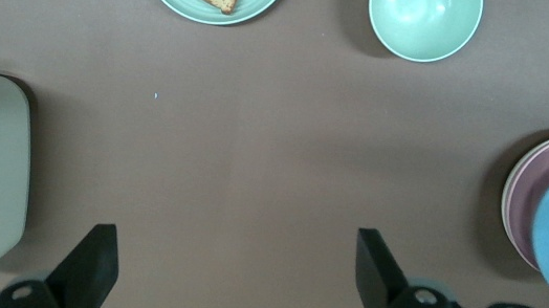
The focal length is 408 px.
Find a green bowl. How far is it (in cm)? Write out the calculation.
Pixel: (424, 2)
Opposite edges: (369, 4), (483, 4)
Span in the image = 483 - 369 = 114 px
Real span ≈ 13.7 cm
Distance from the camera = focal length × real span / span in the image = 408 × 13.7 / 114 = 49.0 cm
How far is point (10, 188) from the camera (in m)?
0.507
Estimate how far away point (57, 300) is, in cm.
11.1
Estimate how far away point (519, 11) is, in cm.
52.9
